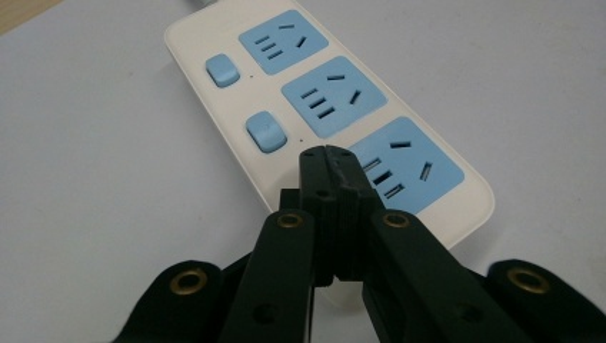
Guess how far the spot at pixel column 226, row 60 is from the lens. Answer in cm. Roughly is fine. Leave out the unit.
14
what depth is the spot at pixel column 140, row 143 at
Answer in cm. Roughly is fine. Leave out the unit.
17
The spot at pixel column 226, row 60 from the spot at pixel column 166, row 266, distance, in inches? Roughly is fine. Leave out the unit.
4
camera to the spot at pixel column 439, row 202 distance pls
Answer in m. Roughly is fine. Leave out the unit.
0.11
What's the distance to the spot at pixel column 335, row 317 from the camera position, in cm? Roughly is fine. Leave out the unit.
12
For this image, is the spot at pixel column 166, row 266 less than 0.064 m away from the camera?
No
